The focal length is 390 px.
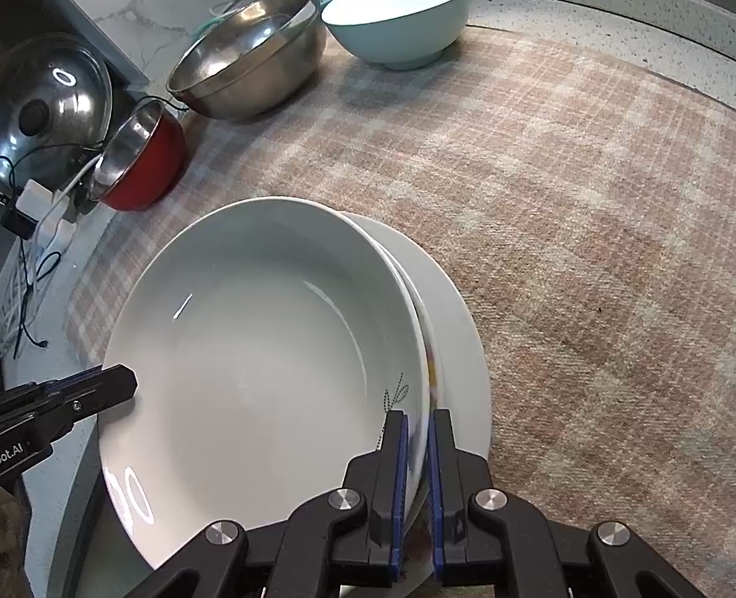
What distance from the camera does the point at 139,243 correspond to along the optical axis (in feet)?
1.05

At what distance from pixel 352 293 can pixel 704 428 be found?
0.531ft

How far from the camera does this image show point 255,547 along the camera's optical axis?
2.60 inches

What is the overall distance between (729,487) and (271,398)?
21.1 centimetres

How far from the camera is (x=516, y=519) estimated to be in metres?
0.07

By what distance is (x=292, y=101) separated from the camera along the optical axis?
29.8 cm

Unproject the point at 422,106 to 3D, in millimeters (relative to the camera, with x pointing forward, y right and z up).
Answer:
(239, 33, 128)

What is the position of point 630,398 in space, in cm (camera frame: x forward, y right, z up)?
(13.5, 10.8, -4.1)

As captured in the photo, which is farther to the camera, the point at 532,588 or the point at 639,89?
the point at 639,89

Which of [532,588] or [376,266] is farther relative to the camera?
[376,266]

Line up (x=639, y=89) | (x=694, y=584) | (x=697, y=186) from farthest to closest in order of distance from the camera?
(x=639, y=89), (x=697, y=186), (x=694, y=584)

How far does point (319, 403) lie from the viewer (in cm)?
15.9

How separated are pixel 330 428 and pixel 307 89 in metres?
0.27

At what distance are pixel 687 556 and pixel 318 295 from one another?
0.20 meters

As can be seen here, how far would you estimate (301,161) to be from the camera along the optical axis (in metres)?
0.26

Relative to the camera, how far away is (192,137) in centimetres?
34.8

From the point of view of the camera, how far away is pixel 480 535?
0.218 feet
